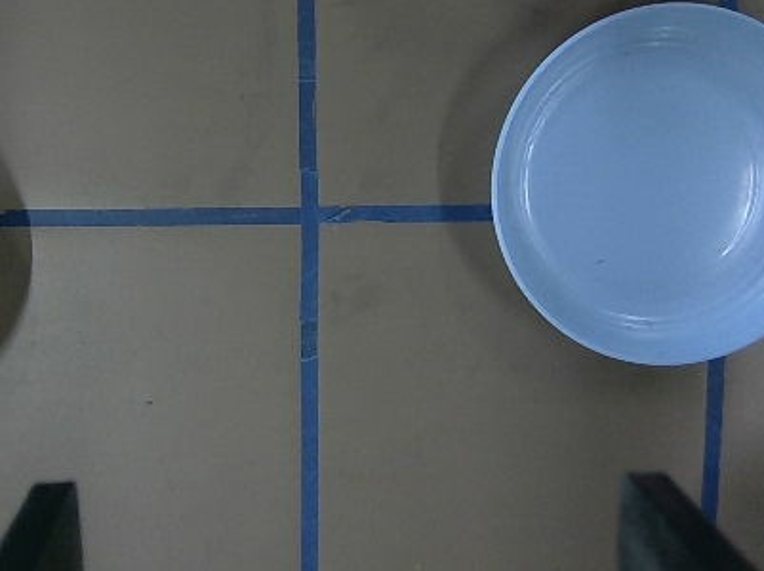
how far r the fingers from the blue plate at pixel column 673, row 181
412mm.
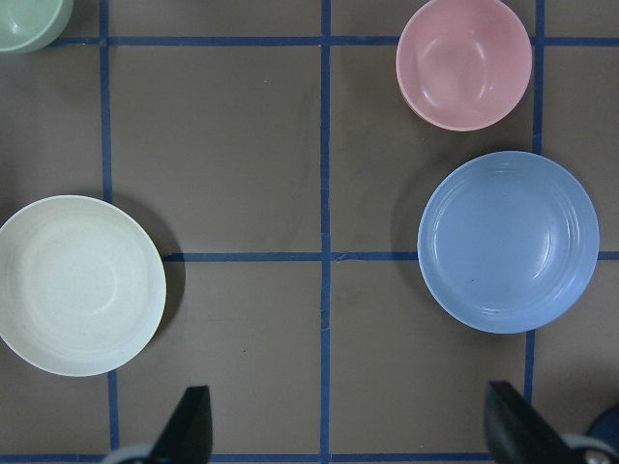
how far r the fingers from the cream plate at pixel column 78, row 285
444mm.
